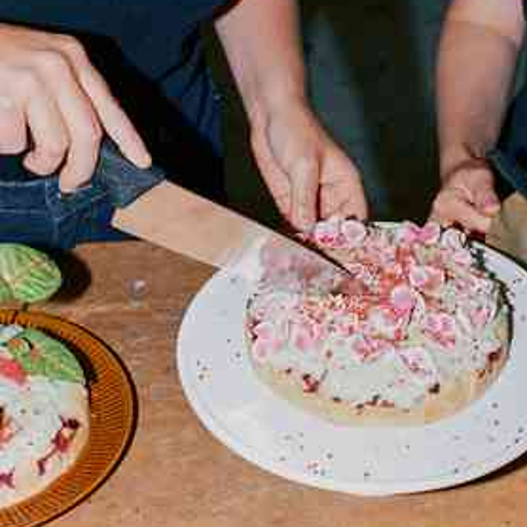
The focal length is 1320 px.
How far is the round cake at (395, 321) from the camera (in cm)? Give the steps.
Edges: (246, 321), (512, 321)
Physical span ≈ 22.8 cm
Span in the image = 512 - 246 = 266 px
Depth = focal length * physical span / span in the image = 1320 * 22.8 / 266 = 113.1 cm
